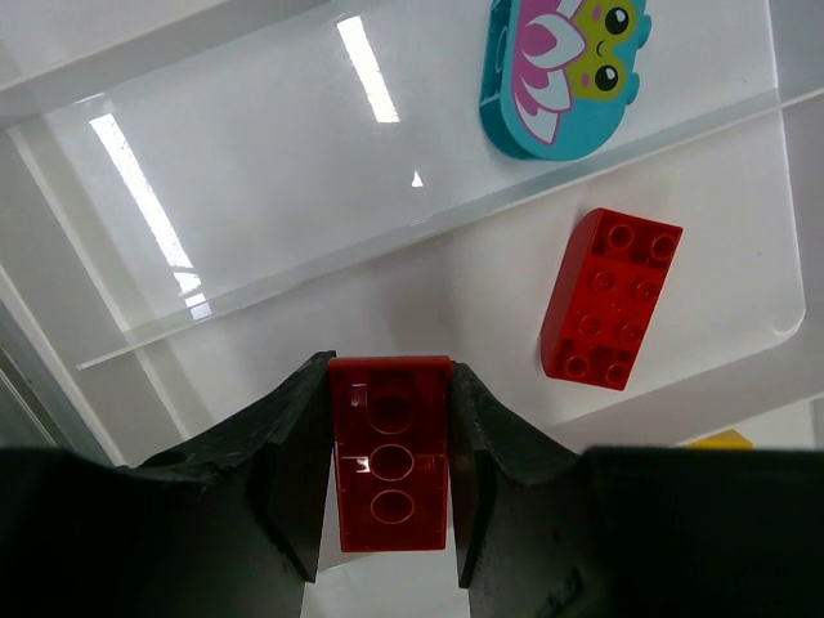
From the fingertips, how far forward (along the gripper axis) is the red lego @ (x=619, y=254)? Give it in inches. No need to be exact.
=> 2 in
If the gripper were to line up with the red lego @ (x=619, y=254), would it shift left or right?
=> right
